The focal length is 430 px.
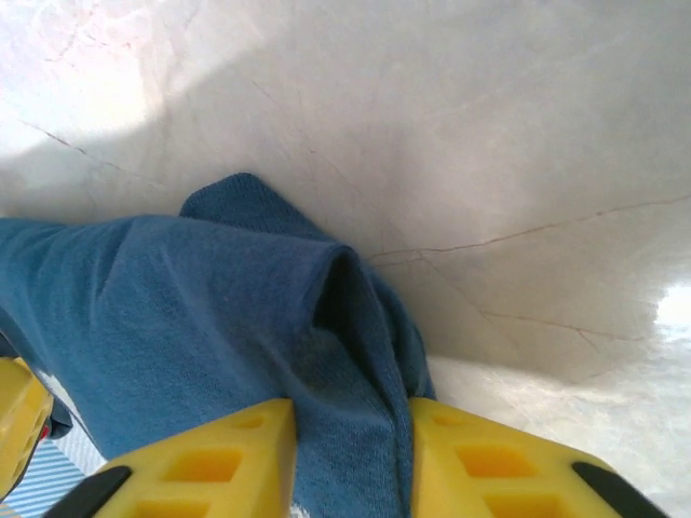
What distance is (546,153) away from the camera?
63 mm

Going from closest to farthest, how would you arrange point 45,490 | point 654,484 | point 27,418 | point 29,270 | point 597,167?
1. point 597,167
2. point 654,484
3. point 29,270
4. point 27,418
5. point 45,490

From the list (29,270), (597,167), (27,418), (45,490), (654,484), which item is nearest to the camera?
(597,167)

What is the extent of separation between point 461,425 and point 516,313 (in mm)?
24

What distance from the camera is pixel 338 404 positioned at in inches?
3.21

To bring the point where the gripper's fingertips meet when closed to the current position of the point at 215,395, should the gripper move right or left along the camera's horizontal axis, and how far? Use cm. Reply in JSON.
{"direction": "left", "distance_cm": 3.2}

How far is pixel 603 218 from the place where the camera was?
0.07m

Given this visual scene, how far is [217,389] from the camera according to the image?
102 millimetres

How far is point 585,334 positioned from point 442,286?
2.7cm

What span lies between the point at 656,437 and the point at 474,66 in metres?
0.08

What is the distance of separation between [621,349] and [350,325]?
49mm

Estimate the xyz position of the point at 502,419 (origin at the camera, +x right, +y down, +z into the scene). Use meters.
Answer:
(0.039, 0.038, 0.101)

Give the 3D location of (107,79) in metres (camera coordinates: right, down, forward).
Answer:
(-0.057, -0.044, 0.102)

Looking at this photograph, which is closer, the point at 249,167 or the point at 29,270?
the point at 249,167

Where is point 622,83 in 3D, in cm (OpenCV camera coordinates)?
(3.6, -2.3, 5.4)

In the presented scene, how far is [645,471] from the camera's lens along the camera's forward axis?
88mm

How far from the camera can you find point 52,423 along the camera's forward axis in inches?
13.89

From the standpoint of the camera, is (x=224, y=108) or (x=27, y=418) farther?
(x=27, y=418)

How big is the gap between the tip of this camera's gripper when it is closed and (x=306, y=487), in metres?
0.02

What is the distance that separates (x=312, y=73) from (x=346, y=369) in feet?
0.18

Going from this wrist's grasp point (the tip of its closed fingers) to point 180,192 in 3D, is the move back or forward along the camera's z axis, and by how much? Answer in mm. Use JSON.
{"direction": "forward", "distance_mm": 20}

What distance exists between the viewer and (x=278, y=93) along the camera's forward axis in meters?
0.08

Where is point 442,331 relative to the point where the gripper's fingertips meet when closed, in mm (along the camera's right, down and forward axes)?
(21, -19, 2)

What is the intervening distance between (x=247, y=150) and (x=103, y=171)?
6.1 cm

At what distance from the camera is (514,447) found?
68 mm

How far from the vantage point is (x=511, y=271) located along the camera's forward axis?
7.7cm

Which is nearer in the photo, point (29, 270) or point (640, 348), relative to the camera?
point (640, 348)
